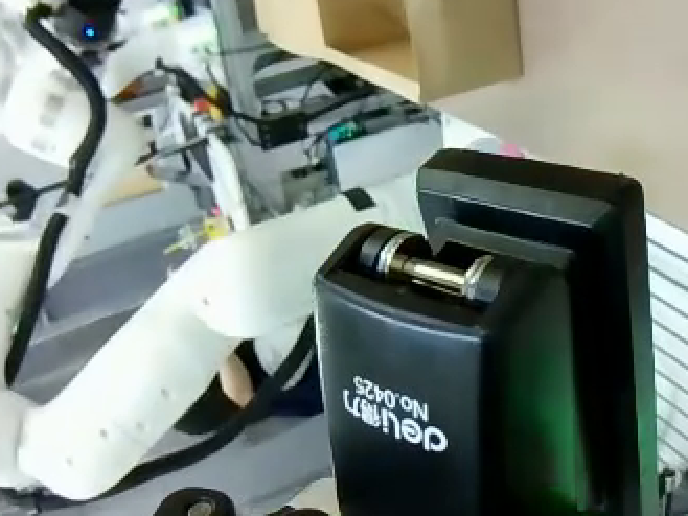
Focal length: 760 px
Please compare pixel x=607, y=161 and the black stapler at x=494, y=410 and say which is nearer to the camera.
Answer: The black stapler at x=494, y=410 is closer.
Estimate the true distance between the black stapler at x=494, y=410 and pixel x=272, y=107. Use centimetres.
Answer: Best guess: 224.0 cm.
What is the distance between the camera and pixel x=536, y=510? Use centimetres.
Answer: 9.4 cm.
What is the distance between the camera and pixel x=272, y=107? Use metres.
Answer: Maybe 2.263 m.
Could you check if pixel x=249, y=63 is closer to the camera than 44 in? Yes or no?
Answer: No
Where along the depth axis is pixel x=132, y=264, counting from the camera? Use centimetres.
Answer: 576.7 cm or so.
